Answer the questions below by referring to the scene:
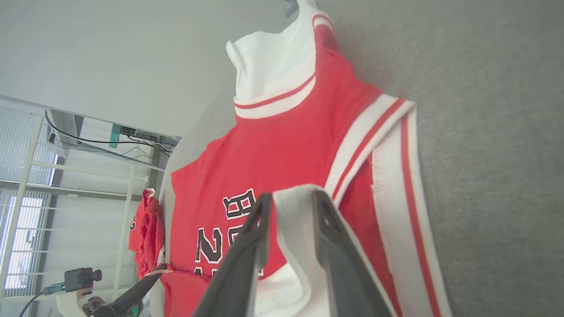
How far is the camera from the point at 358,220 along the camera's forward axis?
0.13 m

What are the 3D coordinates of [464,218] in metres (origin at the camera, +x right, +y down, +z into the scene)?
(0.077, 0.025, 0.095)

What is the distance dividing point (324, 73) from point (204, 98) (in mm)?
823

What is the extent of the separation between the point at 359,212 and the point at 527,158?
0.08 meters

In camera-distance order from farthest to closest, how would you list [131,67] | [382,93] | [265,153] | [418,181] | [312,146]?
[131,67] → [265,153] → [312,146] → [382,93] → [418,181]

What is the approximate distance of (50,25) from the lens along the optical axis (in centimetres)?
57.8

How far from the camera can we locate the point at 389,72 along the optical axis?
0.14 metres

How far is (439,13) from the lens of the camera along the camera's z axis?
12.8cm

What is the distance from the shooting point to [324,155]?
0.521 feet

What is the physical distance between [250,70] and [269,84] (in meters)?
0.03

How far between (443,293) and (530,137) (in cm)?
7.2

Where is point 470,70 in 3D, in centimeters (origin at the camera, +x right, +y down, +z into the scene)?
(9.0, -4.2, 10.7)

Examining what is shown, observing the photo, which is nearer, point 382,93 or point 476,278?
point 476,278

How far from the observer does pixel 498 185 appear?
88 millimetres

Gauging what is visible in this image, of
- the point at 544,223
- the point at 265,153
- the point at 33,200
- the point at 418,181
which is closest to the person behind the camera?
the point at 544,223

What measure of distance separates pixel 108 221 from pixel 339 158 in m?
2.37

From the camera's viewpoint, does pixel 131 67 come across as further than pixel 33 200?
No

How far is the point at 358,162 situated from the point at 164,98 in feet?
3.04

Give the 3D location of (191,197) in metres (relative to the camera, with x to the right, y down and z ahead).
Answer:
(-0.124, 0.054, 0.327)

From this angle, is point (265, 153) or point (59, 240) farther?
point (59, 240)

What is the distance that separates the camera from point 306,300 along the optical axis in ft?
0.41

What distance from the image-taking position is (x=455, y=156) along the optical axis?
103mm

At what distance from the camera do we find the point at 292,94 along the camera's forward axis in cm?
20.2
